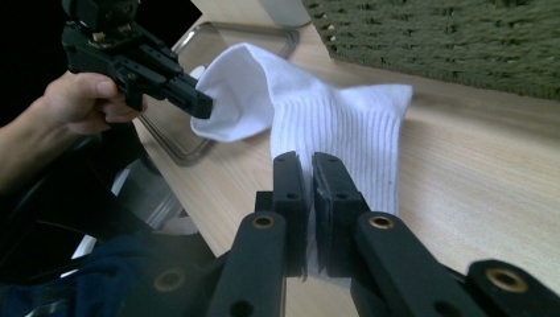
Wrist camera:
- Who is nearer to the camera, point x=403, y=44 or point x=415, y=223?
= point x=415, y=223
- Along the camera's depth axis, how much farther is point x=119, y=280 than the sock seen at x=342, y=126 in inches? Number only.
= 5.1
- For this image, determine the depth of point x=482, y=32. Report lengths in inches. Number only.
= 5.8
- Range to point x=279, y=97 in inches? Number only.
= 6.4
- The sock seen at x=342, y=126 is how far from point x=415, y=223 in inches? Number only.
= 2.6
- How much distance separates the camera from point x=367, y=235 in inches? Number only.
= 2.6
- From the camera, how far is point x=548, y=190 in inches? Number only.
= 5.2
